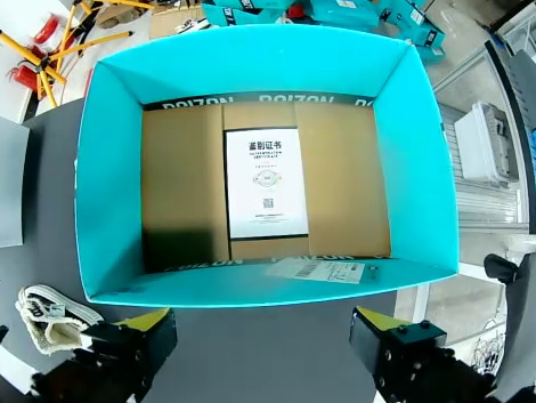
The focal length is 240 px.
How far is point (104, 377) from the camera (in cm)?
4.9
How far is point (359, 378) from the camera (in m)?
0.355
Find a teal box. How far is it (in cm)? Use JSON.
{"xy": [384, 79], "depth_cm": 26.7}
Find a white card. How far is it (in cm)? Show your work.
Position in the image: (266, 185)
Opposite edges: (262, 129), (269, 237)
Span in pixels = √((269 − 262)² + (237 − 129)²) = 108 px
True span ≈ 16.5 cm
Depth = focal length × true span ÷ span in pixels = 240 × 16.5 ÷ 108 = 36.7 cm
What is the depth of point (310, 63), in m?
0.252
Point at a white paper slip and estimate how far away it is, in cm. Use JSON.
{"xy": [306, 269], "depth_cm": 26.7}
